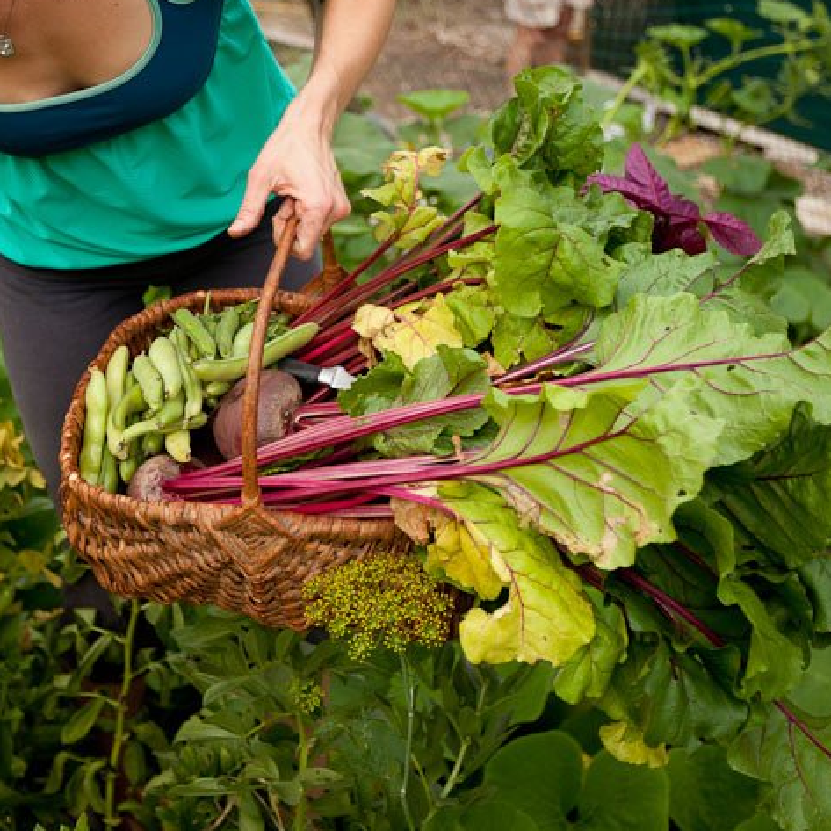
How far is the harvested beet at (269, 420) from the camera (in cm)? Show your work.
Endpoints: (211, 430), (302, 391)
Physical size ≈ 10.9 cm
Size in pixels = sqrt((302 - 211)^2 + (430 - 391)^2) = 99 px
Focal length ≈ 1420 px
Depth = focal length * physical size / size in pixels = 1420 * 10.9 / 99 = 156.3 cm
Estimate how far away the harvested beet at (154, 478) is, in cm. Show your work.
Endpoints: (127, 495), (180, 465)
Physical size ≈ 6.5 cm
Size in pixels = sqrt((180 - 127)^2 + (495 - 465)^2) = 61 px
Depth = focal length * physical size / size in pixels = 1420 * 6.5 / 61 = 151.3 cm
